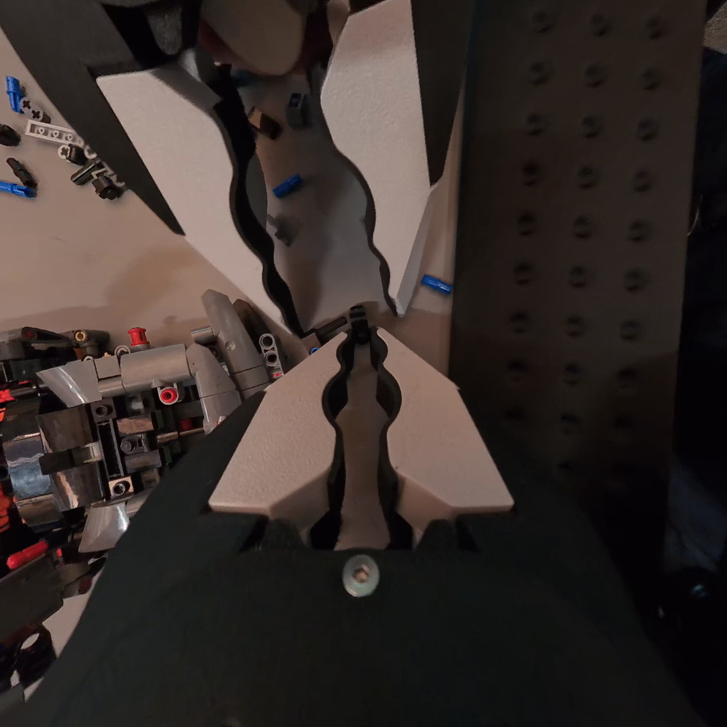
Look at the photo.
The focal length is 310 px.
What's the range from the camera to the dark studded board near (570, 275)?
Around 13.6cm.
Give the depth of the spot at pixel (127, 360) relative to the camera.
Estimated at 12.2cm.
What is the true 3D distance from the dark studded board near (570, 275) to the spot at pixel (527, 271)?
I get 1.9cm.
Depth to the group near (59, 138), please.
About 16.3cm from the camera.
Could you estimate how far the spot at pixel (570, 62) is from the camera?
I'd say 13.4cm.
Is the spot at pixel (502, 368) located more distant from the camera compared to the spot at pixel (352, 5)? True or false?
True
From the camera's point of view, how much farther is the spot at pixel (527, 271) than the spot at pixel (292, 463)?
by 6.5cm
